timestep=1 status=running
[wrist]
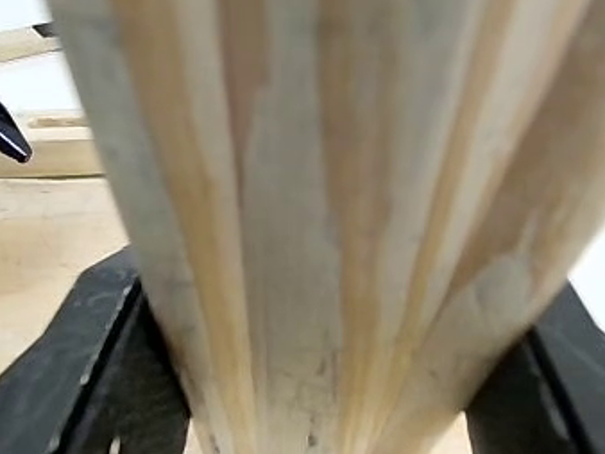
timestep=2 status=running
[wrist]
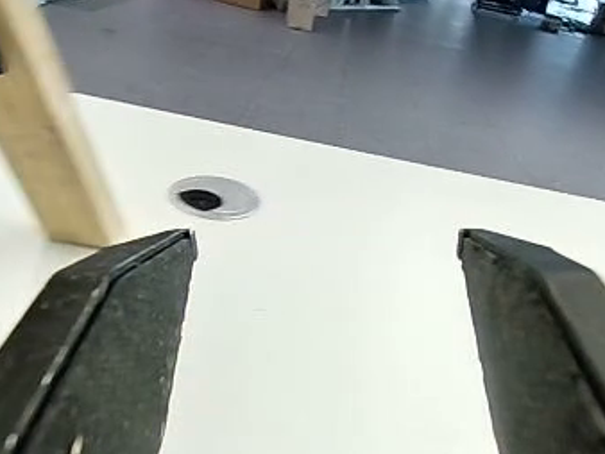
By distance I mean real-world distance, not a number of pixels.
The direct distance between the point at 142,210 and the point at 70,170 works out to eight centimetres.
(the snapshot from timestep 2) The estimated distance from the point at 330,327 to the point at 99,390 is twenty centimetres.
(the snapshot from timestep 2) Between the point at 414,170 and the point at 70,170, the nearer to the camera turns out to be the point at 70,170.
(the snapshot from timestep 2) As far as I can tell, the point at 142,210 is thirty-three centimetres from the camera.
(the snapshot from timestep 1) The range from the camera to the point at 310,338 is six centimetres.
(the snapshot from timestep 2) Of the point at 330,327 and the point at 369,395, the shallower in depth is the point at 369,395.
